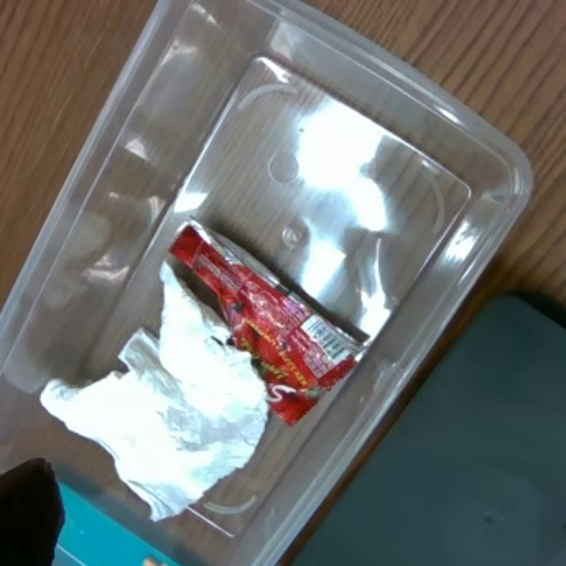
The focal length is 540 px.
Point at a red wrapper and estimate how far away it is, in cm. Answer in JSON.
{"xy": [305, 352], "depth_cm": 31.2}
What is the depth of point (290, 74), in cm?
31.7
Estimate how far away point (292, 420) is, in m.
0.32
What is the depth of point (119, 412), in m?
0.33
